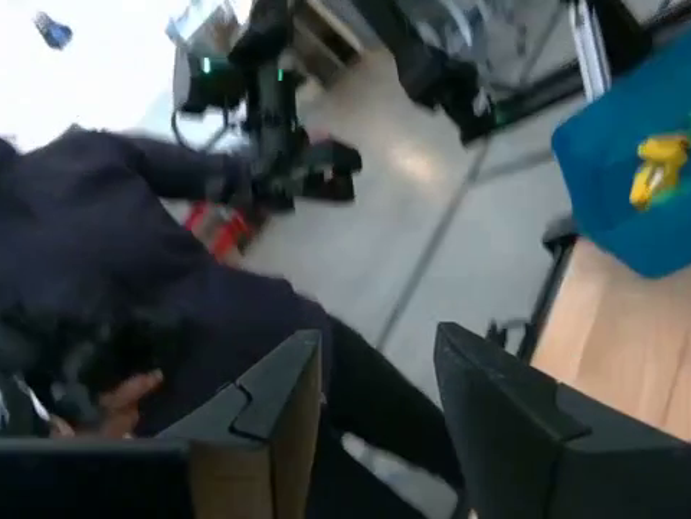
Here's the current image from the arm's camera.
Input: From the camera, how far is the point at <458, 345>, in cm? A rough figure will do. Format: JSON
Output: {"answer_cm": 9}
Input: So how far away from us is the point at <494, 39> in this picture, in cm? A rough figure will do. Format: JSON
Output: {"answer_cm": 325}
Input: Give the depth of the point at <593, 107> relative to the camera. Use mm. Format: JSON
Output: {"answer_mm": 443}
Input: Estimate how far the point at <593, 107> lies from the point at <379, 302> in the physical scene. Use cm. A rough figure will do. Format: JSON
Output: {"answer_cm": 216}
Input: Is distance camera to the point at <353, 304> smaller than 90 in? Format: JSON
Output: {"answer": false}
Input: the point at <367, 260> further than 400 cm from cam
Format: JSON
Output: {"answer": false}
